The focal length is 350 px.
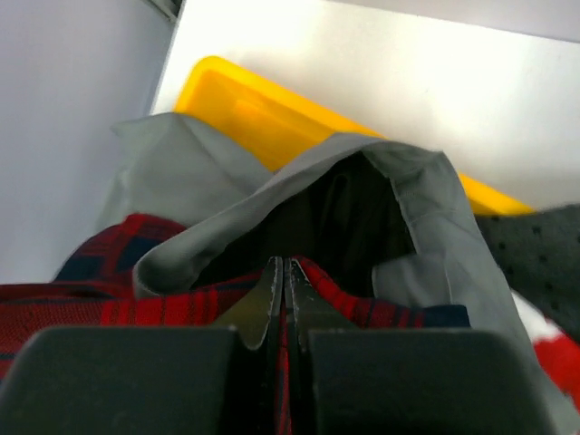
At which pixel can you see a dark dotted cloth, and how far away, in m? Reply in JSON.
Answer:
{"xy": [534, 246], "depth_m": 0.209}

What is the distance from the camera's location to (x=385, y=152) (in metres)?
0.21

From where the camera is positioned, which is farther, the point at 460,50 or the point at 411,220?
the point at 460,50

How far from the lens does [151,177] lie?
0.924 feet

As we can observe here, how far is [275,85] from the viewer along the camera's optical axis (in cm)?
26.4

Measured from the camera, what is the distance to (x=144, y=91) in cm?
39.8

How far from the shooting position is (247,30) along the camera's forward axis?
1.105 ft

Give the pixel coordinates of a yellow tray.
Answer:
(258, 103)

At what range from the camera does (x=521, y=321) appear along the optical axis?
7.95 inches

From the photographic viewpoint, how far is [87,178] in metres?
0.37

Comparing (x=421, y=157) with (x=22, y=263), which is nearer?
(x=421, y=157)

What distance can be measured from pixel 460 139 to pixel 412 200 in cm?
9.7

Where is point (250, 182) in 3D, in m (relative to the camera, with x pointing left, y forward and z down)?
(0.034, 0.294, -0.032)

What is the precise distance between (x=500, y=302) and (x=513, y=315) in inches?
0.40

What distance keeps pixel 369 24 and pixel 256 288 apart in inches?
11.34

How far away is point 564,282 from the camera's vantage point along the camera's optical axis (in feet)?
0.66

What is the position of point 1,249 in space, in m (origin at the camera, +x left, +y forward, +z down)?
(0.257, 0.309, 0.026)

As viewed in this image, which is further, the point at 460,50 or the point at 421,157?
the point at 460,50

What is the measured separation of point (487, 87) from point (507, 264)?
5.82 inches
